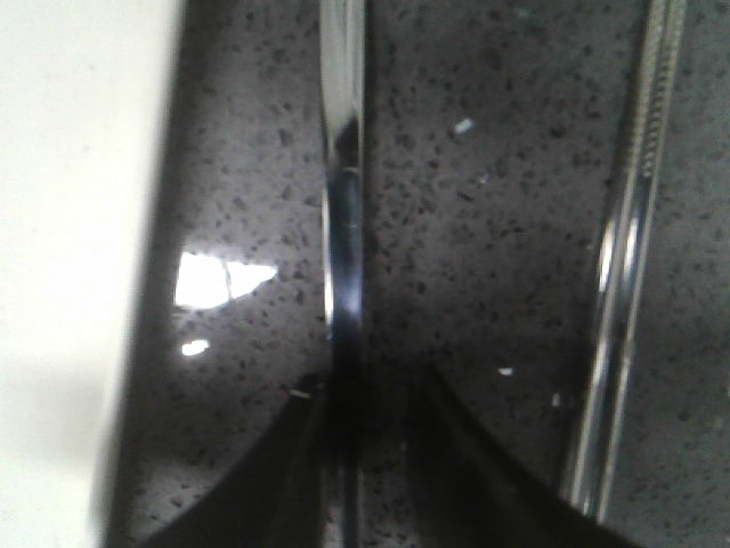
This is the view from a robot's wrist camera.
The shiny flat metal handle seen at (342,204) lies at roughly 12 centimeters from the camera.
The estimated depth of the spot at (135,316) from the camera is 12 centimeters.
Relative to the camera, the thin ribbed metal rod seen at (625,274) sits at a depth of 12 centimeters.
